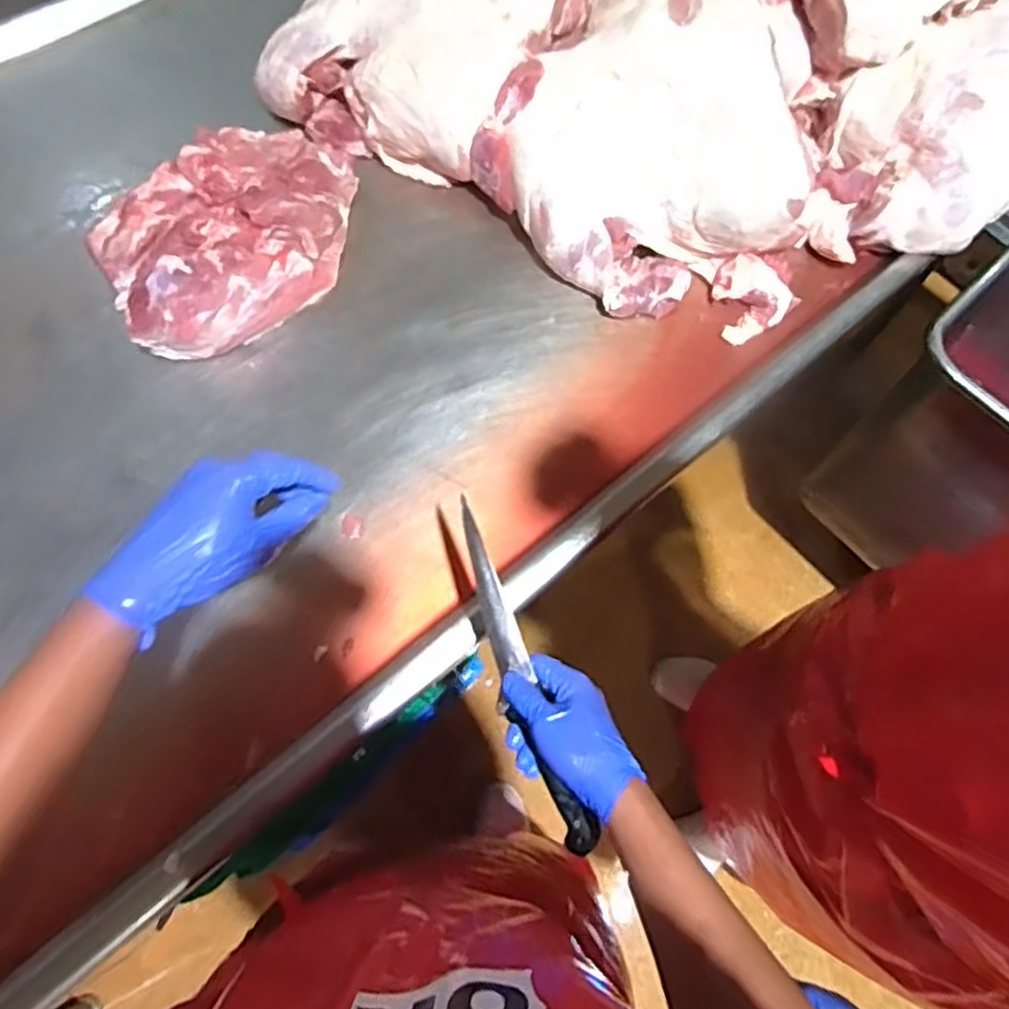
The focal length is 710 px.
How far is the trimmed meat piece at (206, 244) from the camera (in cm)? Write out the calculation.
Opposite edges: (86, 243), (345, 243)
True span across the line of sight: about 31.3 cm
Span in the image = 345 - 86 = 259 px
Depth = focal length * true span / span in the image = 710 * 31.3 / 259 = 85.8 cm
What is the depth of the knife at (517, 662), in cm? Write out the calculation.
Opposite edges: (460, 500), (595, 849)
True span across the line of sight: about 32.5 cm
Span in the image = sqrt((595 - 460)^2 + (849 - 500)^2) = 374 px
Depth = focal length * true span / span in the image = 710 * 32.5 / 374 = 61.7 cm
